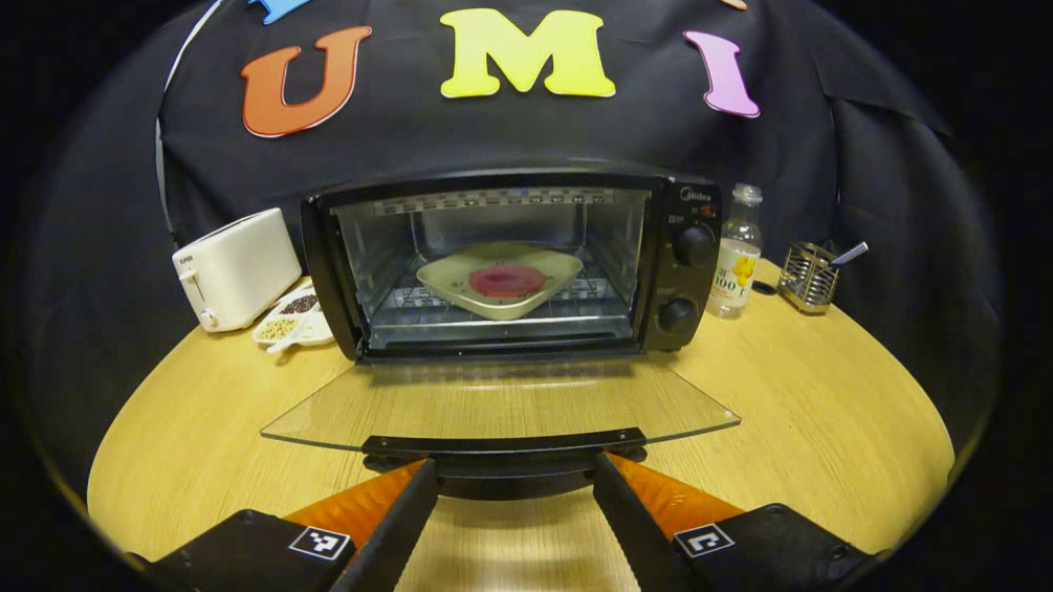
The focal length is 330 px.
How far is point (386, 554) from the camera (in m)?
0.074
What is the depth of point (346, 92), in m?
0.437
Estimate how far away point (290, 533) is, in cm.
6.1
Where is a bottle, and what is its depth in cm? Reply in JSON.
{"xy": [742, 238], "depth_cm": 32.5}
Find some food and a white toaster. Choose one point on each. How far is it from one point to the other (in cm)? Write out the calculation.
Food: pixel (508, 280), depth ≈ 35.5 cm
White toaster: pixel (239, 269), depth ≈ 37.1 cm
Gap across the image ≈ 41.1 cm
Depth gap = 37.1 - 35.5 = 1.6 cm
Distance = sqrt(gap across the image^2 + depth gap^2) = sqrt(41.1^2 + 1.6^2) = 41.1 cm
